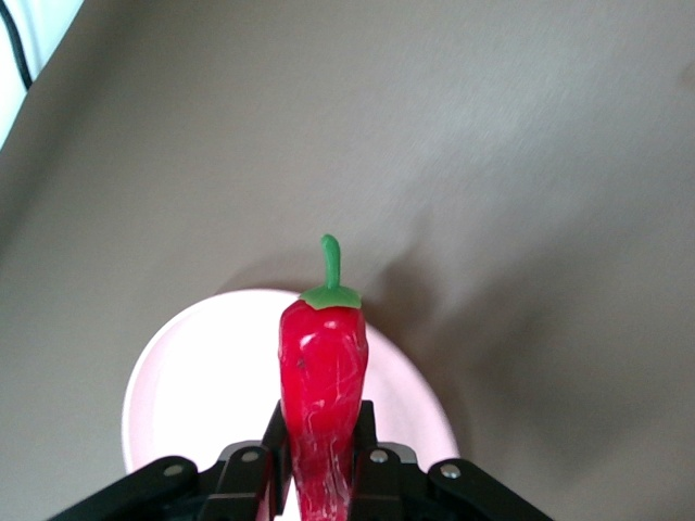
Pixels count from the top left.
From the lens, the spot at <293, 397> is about 12.4 centimetres away.
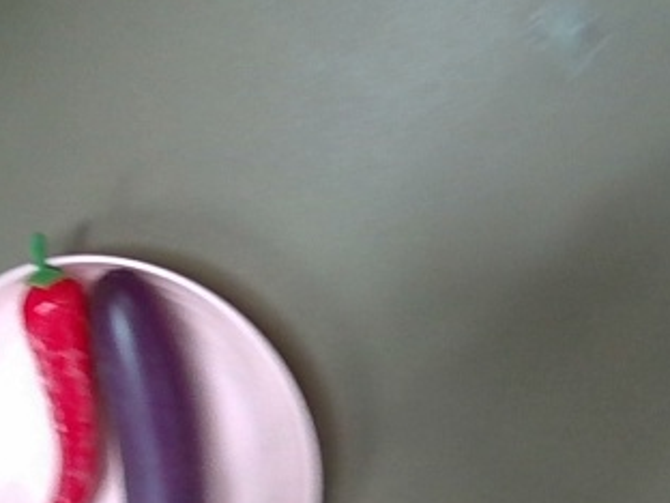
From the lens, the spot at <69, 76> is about 38.2 centimetres away.
